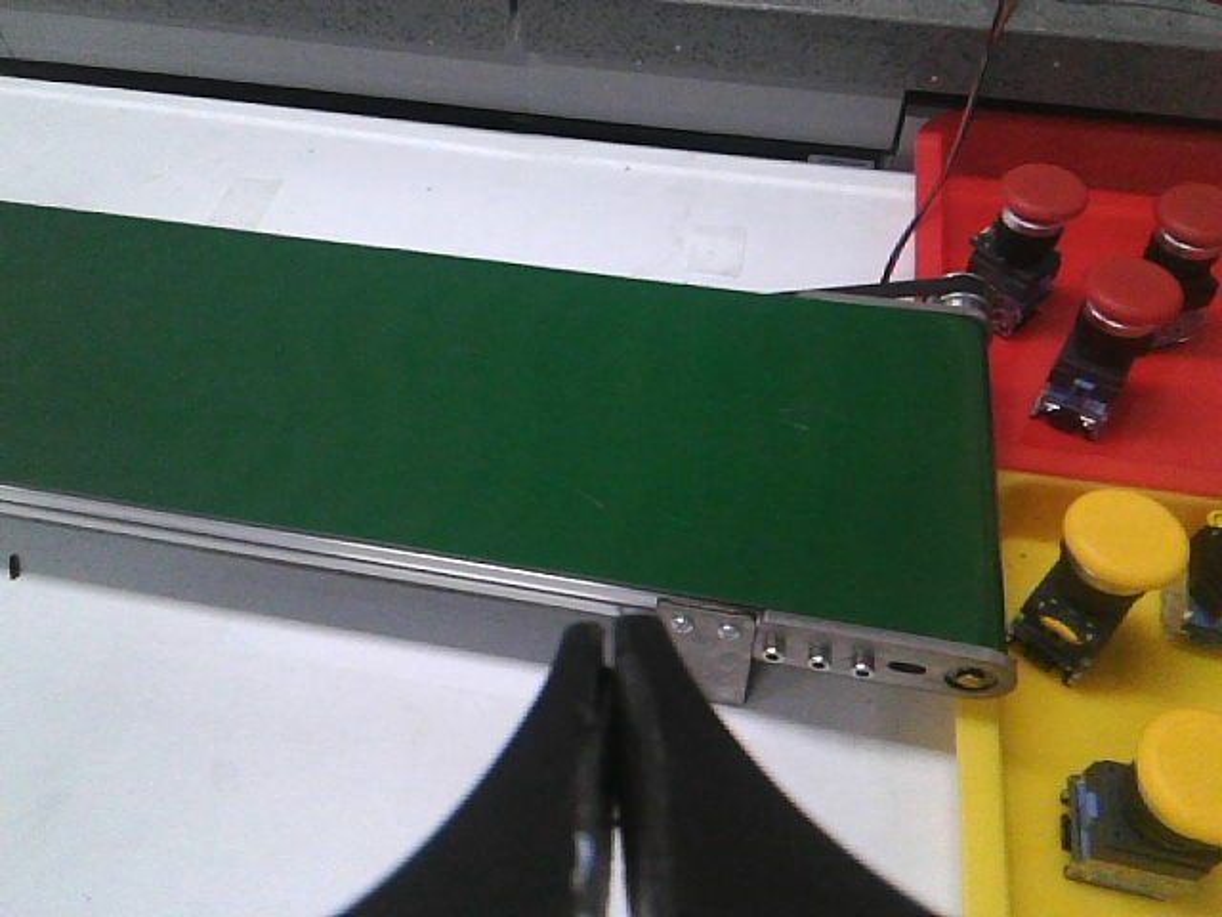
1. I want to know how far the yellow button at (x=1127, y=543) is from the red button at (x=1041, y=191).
The distance is about 184 mm.
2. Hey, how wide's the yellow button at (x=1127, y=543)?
38 mm or so.
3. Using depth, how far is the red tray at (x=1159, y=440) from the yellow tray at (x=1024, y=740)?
Around 167 mm.
